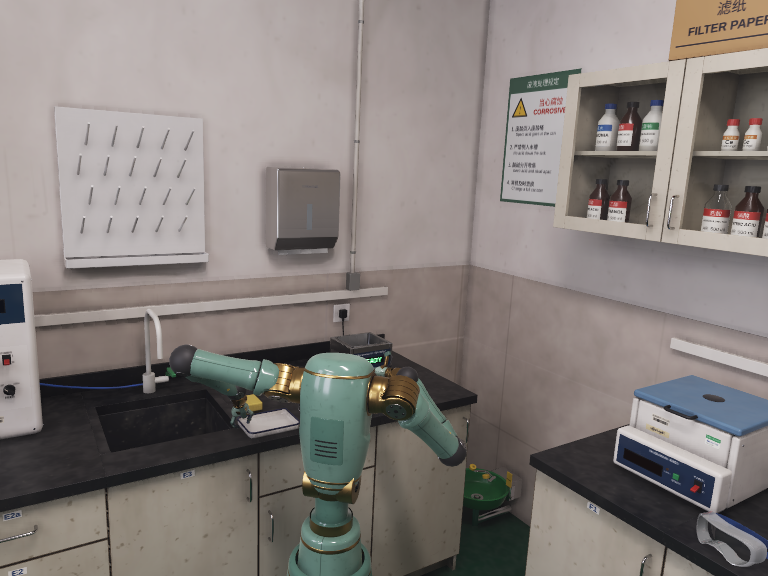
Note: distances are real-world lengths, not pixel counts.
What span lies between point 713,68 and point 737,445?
3.495 ft

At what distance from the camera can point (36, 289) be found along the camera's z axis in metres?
2.059

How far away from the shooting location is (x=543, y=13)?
257.8cm

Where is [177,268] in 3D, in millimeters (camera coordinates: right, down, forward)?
(-818, -77, 2305)

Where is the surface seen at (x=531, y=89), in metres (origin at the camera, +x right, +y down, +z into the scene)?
(0.675, -0.908, 2.660)

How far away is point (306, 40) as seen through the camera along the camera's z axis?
2405mm

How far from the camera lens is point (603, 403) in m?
2.446

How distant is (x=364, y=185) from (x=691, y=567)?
190.4 centimetres

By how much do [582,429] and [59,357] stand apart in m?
2.134

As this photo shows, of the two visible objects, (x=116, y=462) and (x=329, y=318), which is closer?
(x=116, y=462)

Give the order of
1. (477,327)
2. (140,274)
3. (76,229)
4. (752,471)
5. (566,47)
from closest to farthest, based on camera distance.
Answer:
(752,471)
(76,229)
(140,274)
(566,47)
(477,327)

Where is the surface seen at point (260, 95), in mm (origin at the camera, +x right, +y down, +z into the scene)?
(-498, -777, 2348)

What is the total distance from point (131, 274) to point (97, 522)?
92.6 centimetres

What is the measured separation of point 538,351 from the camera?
8.974 ft

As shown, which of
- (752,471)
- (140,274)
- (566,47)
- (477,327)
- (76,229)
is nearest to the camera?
(752,471)

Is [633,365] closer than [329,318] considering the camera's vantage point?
Yes

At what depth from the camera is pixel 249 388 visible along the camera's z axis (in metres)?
1.592

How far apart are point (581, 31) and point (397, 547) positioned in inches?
87.78

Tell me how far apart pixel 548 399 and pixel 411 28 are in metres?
1.820

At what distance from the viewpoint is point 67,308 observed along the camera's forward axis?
2.118m

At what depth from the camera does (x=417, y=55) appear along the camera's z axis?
8.856ft

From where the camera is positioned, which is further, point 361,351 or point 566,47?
point 566,47

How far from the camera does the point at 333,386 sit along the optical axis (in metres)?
1.494
